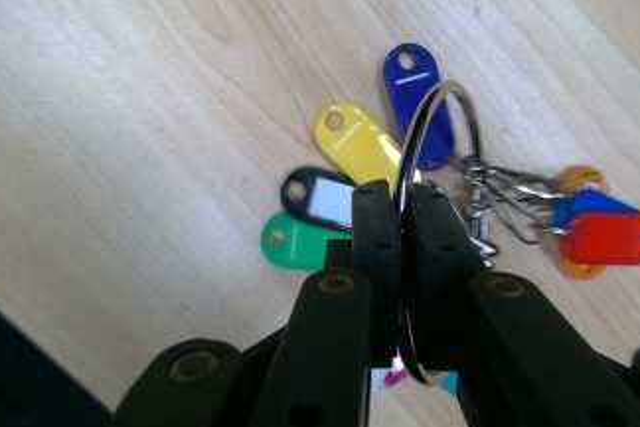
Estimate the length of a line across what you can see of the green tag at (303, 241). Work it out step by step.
True span ≈ 1.8 cm
Endpoints: (294, 267), (309, 224)
Span in the image = √((309 − 294)² + (267 − 224)²) = 46 px
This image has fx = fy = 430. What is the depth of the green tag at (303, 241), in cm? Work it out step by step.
Distance = focal length × true span ÷ span in the image = 430 × 1.8 ÷ 46 = 16.8 cm
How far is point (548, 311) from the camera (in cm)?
6.7
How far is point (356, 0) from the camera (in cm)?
15.7
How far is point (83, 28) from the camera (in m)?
0.15
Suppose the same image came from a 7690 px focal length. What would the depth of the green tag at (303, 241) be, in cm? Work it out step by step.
Distance = focal length × true span ÷ span in the image = 7690 × 1.8 ÷ 46 = 300.9 cm
